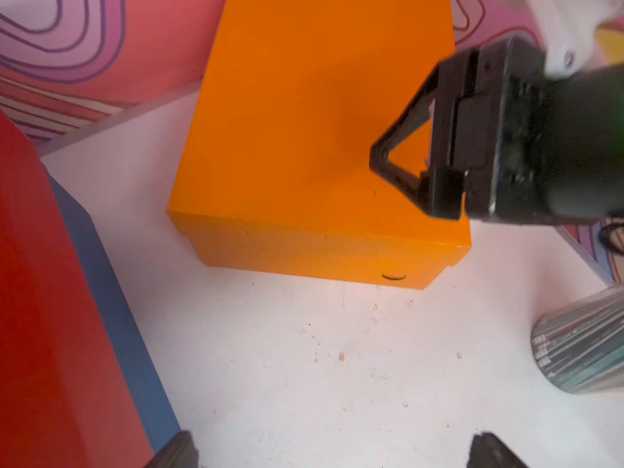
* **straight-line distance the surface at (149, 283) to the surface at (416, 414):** 0.301 m
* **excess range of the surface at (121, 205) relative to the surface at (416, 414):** 0.084 m
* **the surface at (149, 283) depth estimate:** 0.374 m
